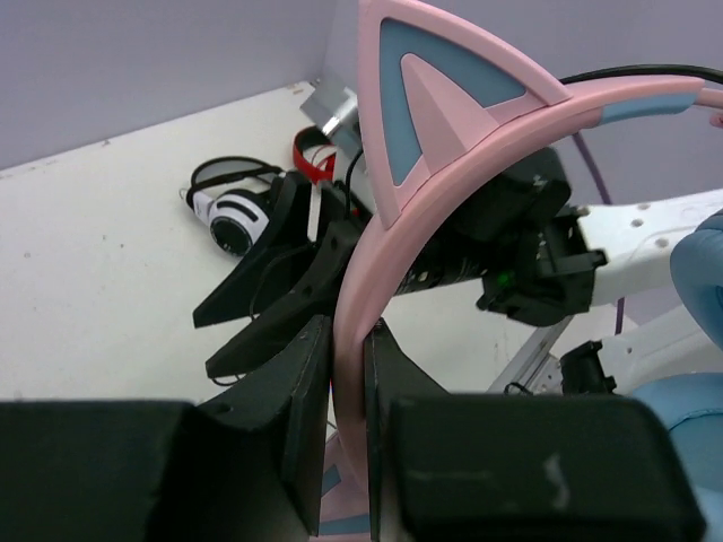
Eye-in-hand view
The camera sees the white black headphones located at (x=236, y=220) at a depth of 57.6 cm.
